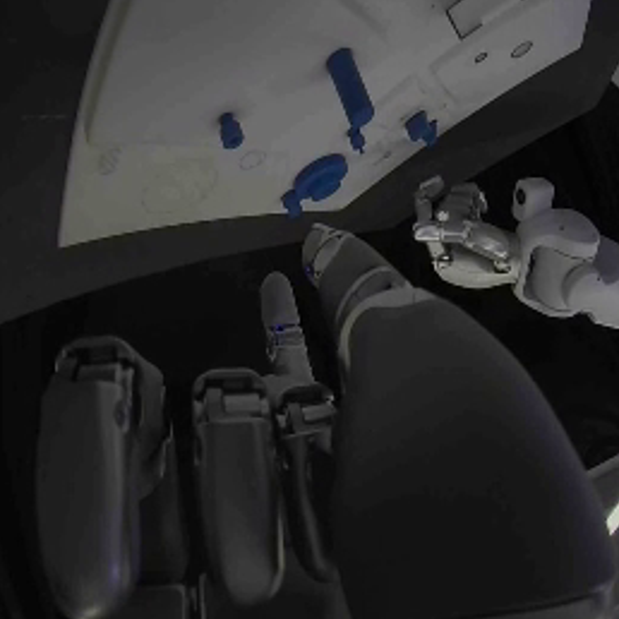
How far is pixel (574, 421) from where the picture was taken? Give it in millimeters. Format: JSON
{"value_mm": 937}

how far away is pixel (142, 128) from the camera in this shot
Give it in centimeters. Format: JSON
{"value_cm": 15.2}

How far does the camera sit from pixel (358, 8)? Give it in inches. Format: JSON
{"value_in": 6.0}

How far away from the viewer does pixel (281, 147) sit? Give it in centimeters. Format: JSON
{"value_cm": 25.8}

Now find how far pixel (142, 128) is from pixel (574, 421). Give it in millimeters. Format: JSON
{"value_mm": 1412}

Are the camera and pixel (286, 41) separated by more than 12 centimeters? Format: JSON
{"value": true}

